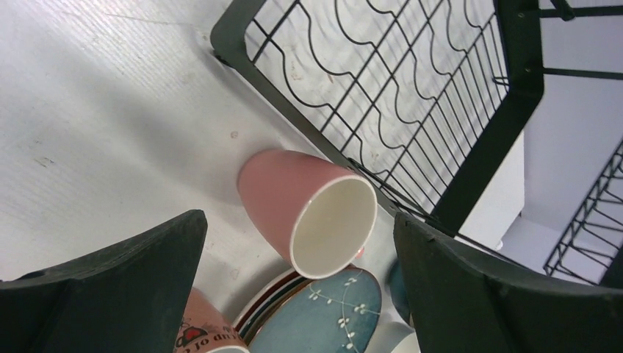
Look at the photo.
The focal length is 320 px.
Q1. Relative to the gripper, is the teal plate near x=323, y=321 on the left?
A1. No.

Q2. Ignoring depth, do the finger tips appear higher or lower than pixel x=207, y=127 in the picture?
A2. In the picture, the finger tips appear lower than pixel x=207, y=127.

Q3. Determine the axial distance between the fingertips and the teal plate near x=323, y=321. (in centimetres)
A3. 2.8 centimetres along the approach axis.

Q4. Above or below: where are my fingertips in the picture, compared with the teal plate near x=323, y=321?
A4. The fingertips appear above the teal plate near x=323, y=321 in the picture.

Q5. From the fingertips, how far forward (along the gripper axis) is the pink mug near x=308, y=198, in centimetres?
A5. Around 3.7 centimetres forward.

